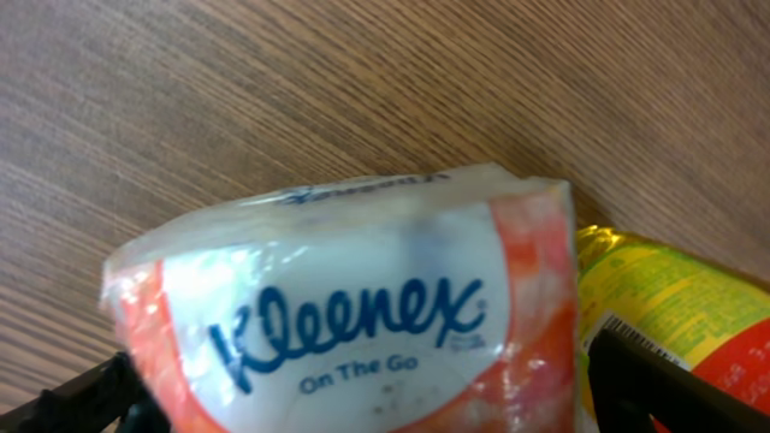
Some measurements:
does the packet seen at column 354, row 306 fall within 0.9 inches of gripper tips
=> Nope.
